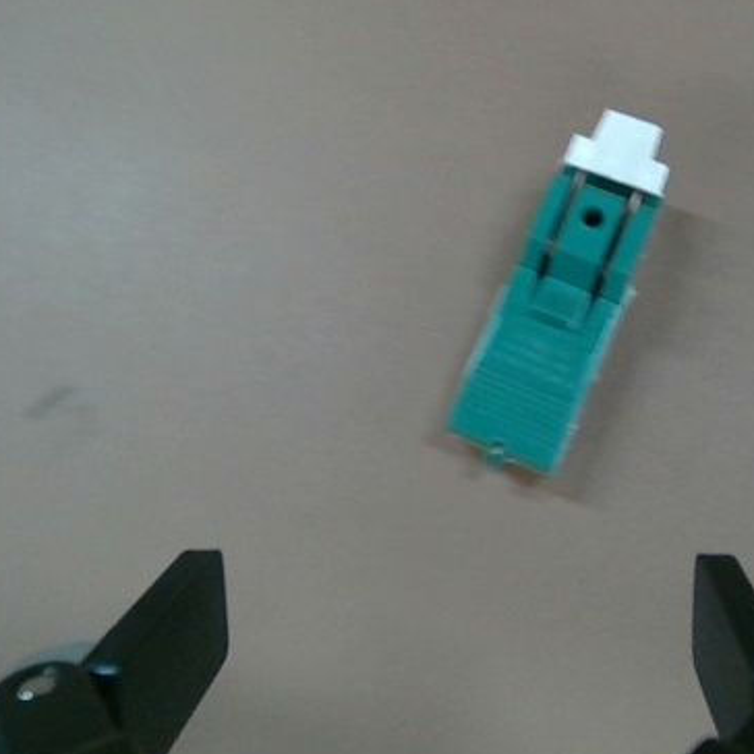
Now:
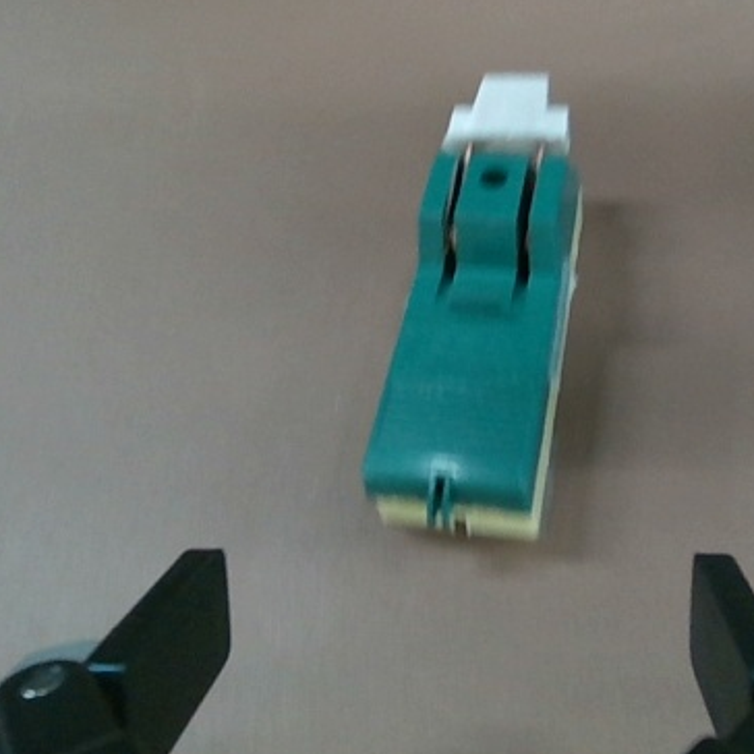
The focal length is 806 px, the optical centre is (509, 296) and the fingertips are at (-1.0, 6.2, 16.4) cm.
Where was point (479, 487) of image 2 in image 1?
[521, 456]
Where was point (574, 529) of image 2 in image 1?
[582, 477]
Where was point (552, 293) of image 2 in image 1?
[610, 315]
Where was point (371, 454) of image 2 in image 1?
[449, 414]
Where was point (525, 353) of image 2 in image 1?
[577, 362]
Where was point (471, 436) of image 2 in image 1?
[523, 419]
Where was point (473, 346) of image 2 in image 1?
[540, 350]
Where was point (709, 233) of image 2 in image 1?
[753, 264]
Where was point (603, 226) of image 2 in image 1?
[671, 232]
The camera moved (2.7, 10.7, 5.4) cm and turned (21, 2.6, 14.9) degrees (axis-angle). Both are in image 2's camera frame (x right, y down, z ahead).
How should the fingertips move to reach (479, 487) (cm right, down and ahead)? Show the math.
In image 1: (521, 456)
Lens distortion: small
With the camera's turn undone = (521, 456) rotated by (-21, -2.6, -14.9) degrees = (573, 795)
Parallax in y = 795 − 487 = 308 px
Pixels from centre = 795 − 296 = 499 px
Depth = (focal length × move down − pixels from centre × move ahead) / parallax = (806 × 10.7 − 499 × 5.4) / 308 = (8624.2 − 2694.6) / 308 = 5929.6 / 308 = 19.3 cm
Right of the camera = (x − centre x) × depth / focal length = (479 − 509) × 19.3 / 806 = -0.7 cm
Down from the camera = (y − centre y) × depth / focal length = (487 − 296) × 19.3 / 806 = 4.6 cm
Offset = (right, down, depth) − fingertips = (-0.7, 4.6, 19.3) − (-1.0, 6.2, 16.4) = (0.3, -1.6, 2.9) cm
Between the fingers? no
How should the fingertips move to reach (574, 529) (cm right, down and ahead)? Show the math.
In image 1: (582, 477)
Lens distortion: small
With the camera's turn undone = (582, 477) rotated by (-21, -2.6, -14.9) degrees = (648, 801)
Parallax in y = 801 − 529 = 272 px
Pixels from centre = 801 − 296 = 505 px
Depth = (focal length × move down − pixels from centre × move ahead) / parallax = (806 × 10.7 − 505 × 5.4) / 272 = (8624.2 − 2727) / 272 = 5897.2 / 272 = 21.7 cm
Right of the camera = (x − centre x) × depth / focal length = (574 − 509) × 21.7 / 806 = 1.8 cm
Down from the camera = (y − centre y) × depth / focal length = (529 − 296) × 21.7 / 806 = 6.3 cm
Offset = (right, down, depth) − fingertips = (1.8, 6.3, 21.7) − (-1.0, 6.2, 16.4) = (2.8, 0.1, 5.3) cm
Between the fingers? no
